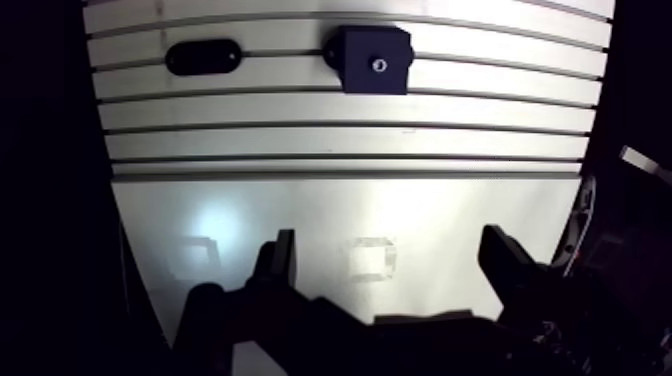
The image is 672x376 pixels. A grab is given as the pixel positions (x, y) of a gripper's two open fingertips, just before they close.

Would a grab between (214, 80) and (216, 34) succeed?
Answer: Yes

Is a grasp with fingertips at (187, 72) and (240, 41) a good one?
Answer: No

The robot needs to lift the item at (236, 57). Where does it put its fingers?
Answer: [[206, 32], [208, 81]]

